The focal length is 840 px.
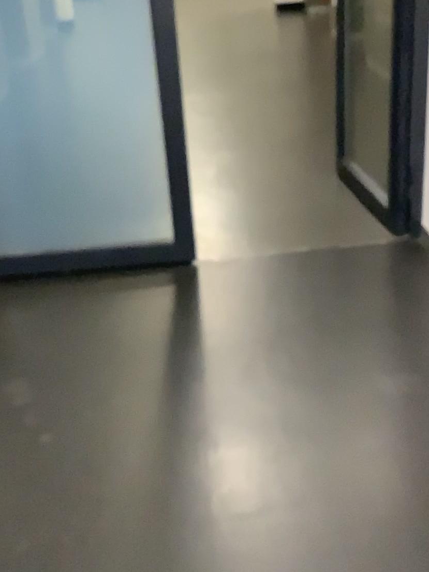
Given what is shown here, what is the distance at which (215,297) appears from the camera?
3.12 meters

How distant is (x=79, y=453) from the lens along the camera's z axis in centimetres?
231

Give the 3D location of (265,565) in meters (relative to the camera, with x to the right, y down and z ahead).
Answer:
(0.11, 0.62, 1.88)

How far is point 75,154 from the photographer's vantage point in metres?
3.30

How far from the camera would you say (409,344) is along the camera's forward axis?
2.69 metres

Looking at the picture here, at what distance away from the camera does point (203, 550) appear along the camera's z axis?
1.94m

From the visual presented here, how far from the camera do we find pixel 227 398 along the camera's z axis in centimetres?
249

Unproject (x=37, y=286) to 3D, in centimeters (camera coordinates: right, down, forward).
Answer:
(-70, 0, 333)

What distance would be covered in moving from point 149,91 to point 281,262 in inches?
33.4

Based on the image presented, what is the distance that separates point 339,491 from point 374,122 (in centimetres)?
235

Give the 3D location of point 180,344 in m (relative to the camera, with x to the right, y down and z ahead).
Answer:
(-0.11, 0.19, 2.82)

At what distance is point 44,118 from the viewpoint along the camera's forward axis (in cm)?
322

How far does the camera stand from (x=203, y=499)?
2.10 metres

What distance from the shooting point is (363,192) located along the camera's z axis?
4051 millimetres

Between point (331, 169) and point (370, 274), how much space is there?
1.32 metres
